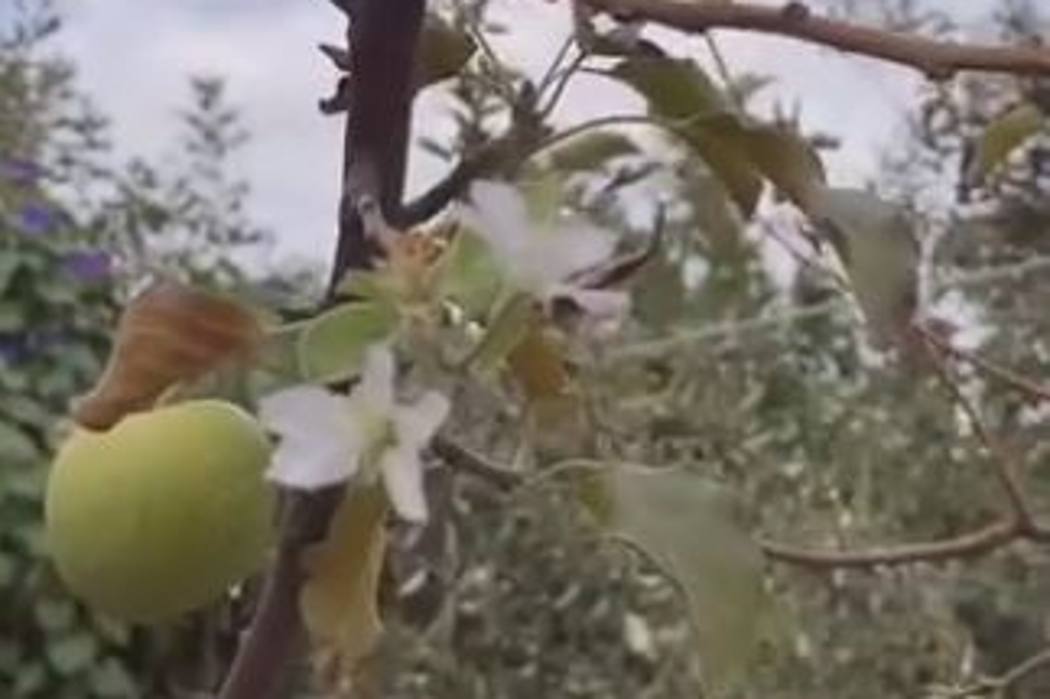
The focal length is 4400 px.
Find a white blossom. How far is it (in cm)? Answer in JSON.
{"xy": [355, 434], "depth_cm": 101.6}
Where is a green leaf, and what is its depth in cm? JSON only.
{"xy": [687, 554], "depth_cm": 109.6}
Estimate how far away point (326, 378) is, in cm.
103.5
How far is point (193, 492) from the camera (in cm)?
106.2
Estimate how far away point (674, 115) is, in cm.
116.4
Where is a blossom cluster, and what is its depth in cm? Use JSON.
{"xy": [398, 401], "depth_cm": 102.7}
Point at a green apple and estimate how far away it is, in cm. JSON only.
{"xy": [160, 508], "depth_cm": 106.3}
